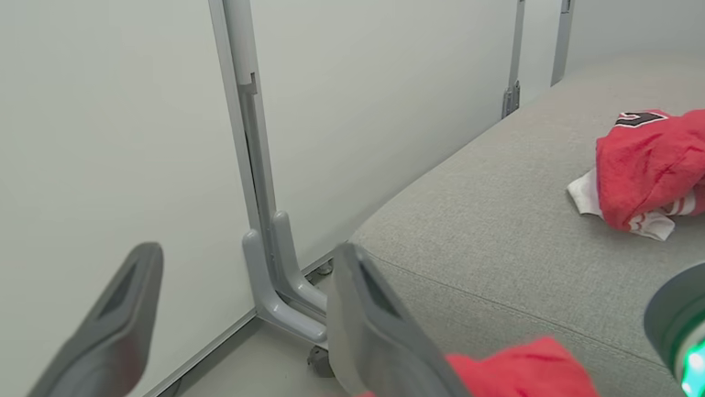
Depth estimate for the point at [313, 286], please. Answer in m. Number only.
0.905
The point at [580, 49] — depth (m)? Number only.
1.551
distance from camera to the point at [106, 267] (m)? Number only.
0.561
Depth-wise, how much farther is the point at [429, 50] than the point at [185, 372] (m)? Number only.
0.361
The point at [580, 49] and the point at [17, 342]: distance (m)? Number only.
1.668
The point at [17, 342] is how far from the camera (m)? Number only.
0.479
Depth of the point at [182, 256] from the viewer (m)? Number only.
0.670
